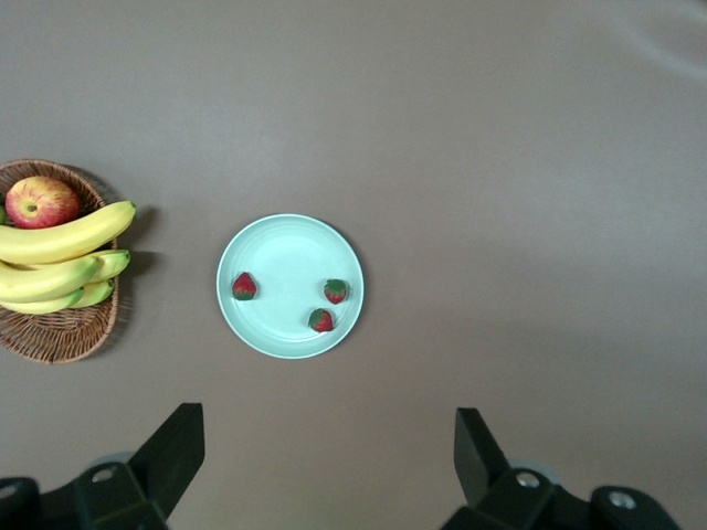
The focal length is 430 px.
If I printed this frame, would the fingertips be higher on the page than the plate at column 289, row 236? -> no
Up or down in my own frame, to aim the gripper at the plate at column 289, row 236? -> up
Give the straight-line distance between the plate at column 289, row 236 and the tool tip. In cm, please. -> 44.2
